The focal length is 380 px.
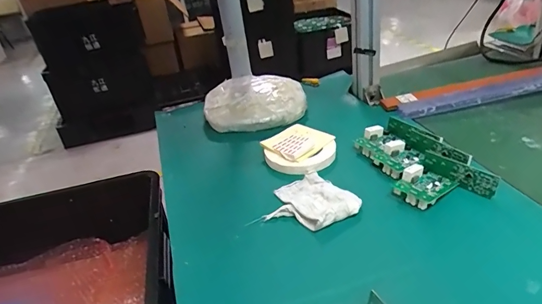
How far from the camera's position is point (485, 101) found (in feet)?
2.29

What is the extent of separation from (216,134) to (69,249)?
459 millimetres

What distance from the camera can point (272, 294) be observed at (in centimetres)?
41.3

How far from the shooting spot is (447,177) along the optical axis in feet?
1.74

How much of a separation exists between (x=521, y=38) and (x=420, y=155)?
64.1cm

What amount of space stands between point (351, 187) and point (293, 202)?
8.9 cm

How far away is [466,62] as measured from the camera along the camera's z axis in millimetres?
942

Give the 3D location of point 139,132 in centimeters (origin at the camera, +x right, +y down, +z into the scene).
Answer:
(-79.0, -11.8, 230.3)

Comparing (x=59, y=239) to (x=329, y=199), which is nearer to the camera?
(x=329, y=199)

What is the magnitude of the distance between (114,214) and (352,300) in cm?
62.3

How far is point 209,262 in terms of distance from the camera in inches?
18.11

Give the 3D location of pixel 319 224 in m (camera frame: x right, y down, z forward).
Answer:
(0.059, 0.089, 0.469)

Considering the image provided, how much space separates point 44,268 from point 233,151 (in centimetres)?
55.0

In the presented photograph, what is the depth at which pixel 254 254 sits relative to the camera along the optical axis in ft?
1.53

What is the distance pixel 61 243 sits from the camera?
0.87 metres

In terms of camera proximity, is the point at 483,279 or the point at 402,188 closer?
the point at 483,279

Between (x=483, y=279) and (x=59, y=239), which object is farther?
(x=59, y=239)

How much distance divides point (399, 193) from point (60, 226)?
0.74m

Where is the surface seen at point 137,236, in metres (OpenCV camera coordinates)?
(-0.307, 0.193, 0.879)

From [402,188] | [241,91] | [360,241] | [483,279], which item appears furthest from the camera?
[241,91]

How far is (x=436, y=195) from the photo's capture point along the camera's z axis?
493 millimetres

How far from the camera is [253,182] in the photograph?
23.14 inches

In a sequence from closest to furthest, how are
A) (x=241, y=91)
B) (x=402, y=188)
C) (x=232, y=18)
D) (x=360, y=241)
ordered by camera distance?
(x=360, y=241), (x=402, y=188), (x=232, y=18), (x=241, y=91)
